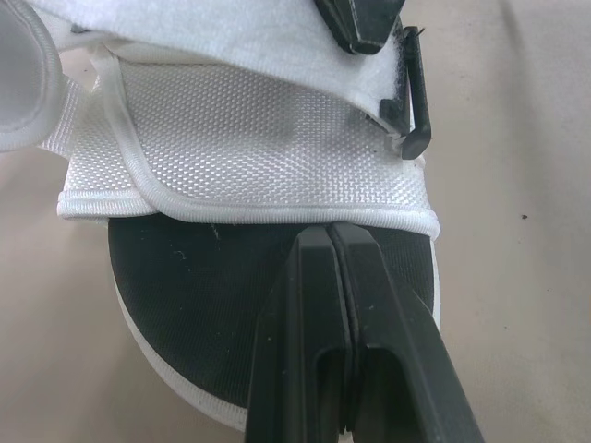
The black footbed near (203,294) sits 9.7 centimeters from the camera.
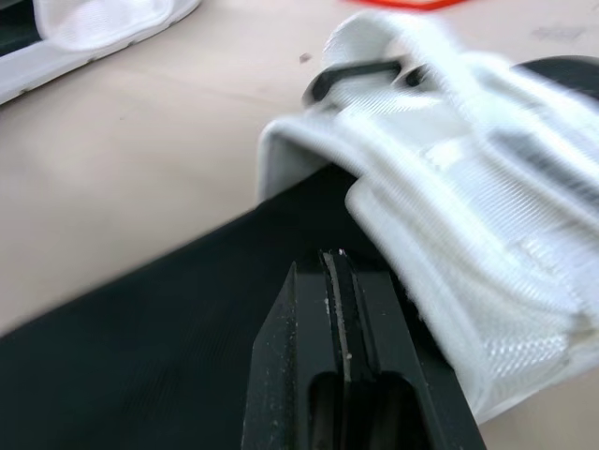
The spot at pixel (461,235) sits 7.0 centimeters from the camera.
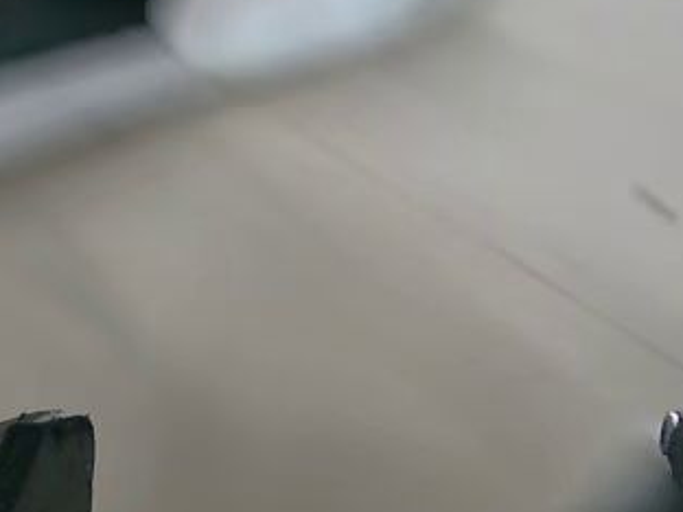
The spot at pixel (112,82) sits 29.1 centimeters from the camera.
